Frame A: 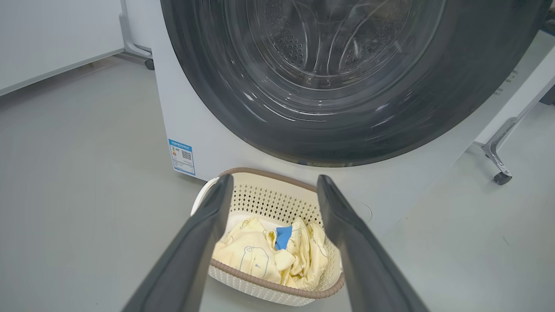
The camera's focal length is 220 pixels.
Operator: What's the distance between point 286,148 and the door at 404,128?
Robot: 7.6 inches.
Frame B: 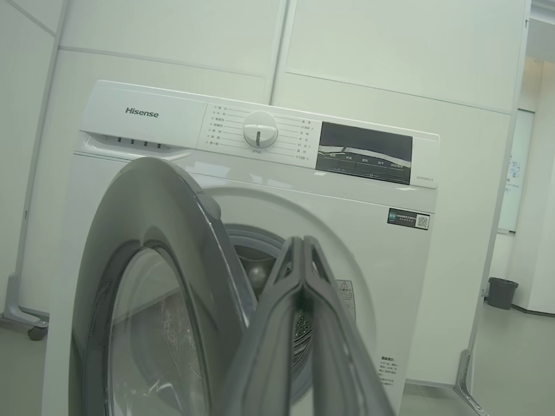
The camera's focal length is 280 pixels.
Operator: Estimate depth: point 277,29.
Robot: 41.2 inches.
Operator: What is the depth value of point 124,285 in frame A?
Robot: 16.4 inches.
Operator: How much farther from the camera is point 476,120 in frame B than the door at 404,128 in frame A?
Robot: 27.2 inches.
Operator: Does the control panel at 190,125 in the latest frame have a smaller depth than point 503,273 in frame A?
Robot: Yes.
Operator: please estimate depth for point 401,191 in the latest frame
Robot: 17.4 inches.
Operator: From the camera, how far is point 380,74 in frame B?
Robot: 40.2 inches.
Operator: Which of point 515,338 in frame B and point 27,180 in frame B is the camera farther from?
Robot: Point 515,338 in frame B.
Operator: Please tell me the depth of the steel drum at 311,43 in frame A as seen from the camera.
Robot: 14.5 inches.
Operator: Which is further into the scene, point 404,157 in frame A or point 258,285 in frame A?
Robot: Point 404,157 in frame A.
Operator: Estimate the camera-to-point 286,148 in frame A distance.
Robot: 16.0 inches.
